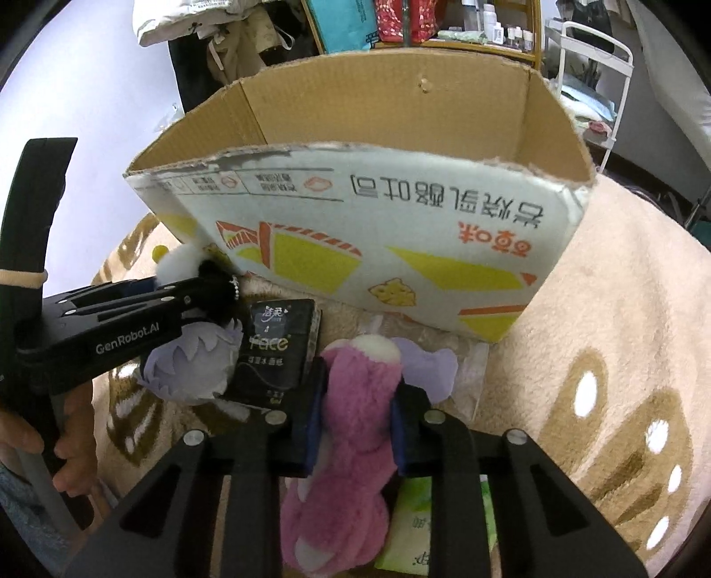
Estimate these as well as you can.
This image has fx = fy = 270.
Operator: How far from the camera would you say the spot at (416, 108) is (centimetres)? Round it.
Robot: 17 centimetres
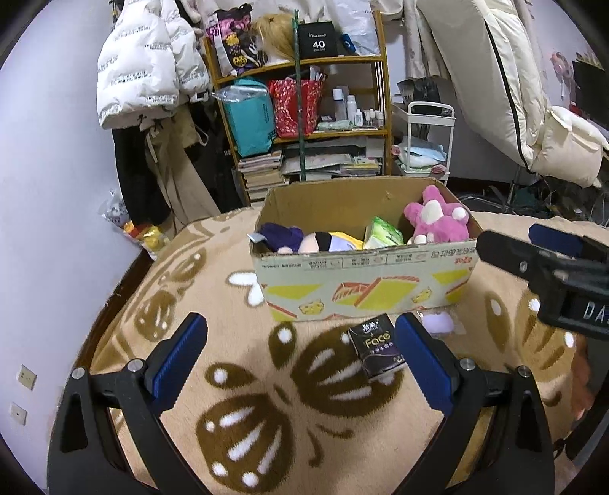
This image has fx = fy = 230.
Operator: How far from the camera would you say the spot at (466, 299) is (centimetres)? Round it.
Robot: 26 centimetres
